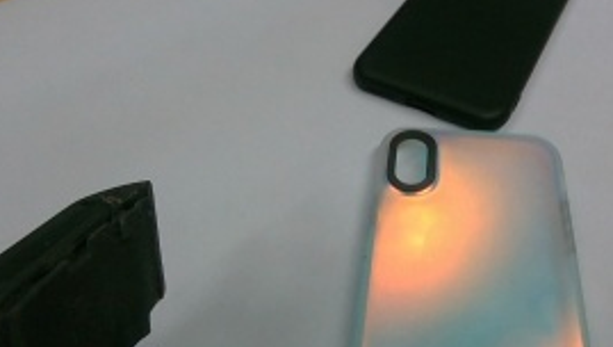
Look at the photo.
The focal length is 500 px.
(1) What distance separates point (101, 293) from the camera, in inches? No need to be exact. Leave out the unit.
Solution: 3
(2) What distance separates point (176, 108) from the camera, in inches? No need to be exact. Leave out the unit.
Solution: 9
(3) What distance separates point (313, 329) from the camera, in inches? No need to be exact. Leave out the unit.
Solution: 7
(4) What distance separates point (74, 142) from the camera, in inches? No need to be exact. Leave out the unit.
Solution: 9
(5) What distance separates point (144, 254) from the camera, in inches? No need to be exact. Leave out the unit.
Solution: 3
